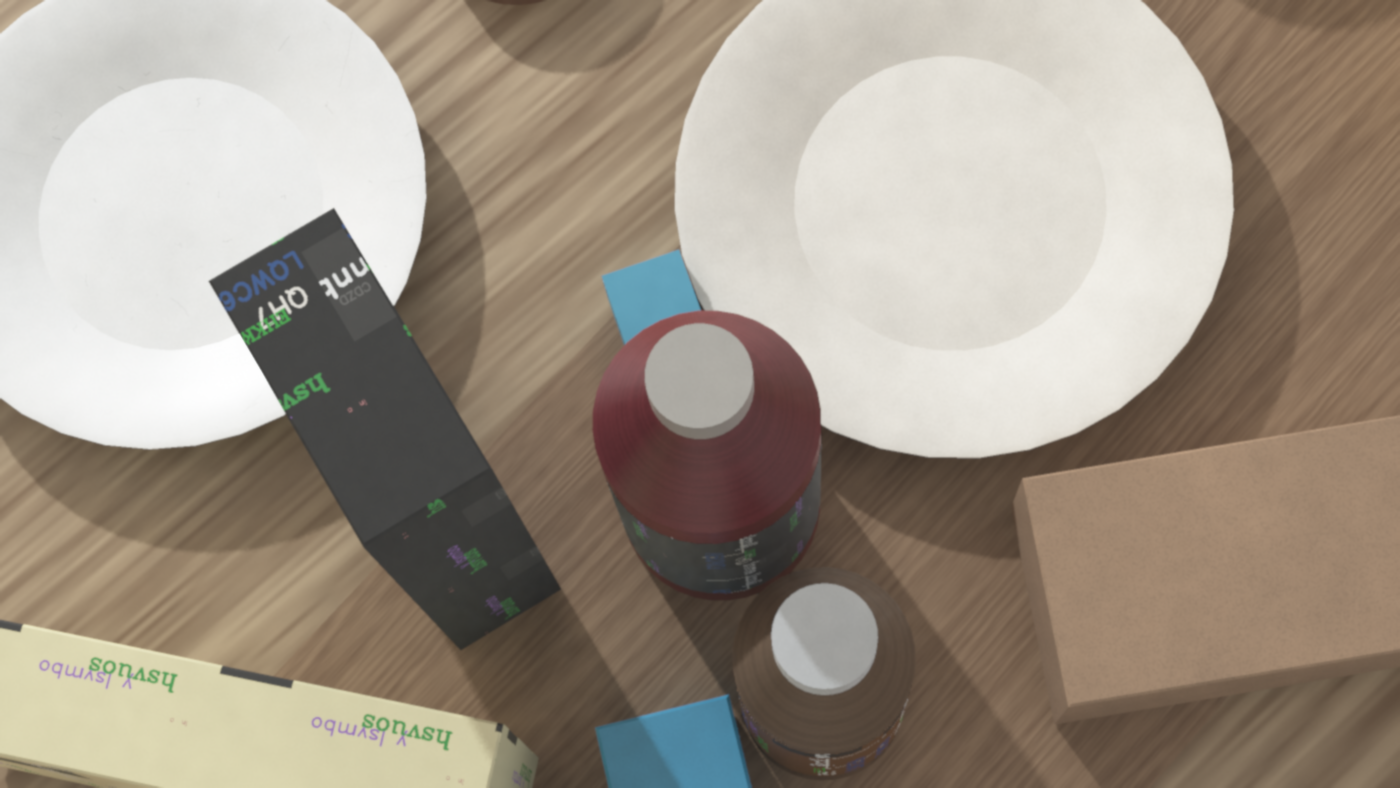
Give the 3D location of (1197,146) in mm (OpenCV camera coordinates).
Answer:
(173, -86, 834)

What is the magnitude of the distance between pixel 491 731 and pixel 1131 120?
12.54 inches

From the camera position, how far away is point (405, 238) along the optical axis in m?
0.838

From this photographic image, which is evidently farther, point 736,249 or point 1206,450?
point 736,249

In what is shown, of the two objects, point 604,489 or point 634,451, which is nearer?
point 634,451

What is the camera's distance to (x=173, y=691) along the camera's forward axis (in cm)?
72.1

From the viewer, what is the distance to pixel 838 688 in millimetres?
677

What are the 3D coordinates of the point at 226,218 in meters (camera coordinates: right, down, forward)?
(-0.169, -0.063, 0.859)

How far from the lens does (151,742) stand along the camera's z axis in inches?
28.25

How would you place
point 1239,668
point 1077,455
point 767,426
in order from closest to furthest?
point 767,426
point 1239,668
point 1077,455

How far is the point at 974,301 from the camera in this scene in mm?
837

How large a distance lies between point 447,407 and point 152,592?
228 millimetres

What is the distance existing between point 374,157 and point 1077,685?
308mm

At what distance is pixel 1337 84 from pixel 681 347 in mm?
315

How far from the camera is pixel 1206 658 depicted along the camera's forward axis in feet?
2.489

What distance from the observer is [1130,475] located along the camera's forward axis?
2.542 feet

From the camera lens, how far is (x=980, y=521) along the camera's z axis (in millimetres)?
821

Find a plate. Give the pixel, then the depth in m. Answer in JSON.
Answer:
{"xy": [958, 209], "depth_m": 0.846}

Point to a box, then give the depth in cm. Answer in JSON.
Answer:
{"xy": [384, 430], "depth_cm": 64.7}
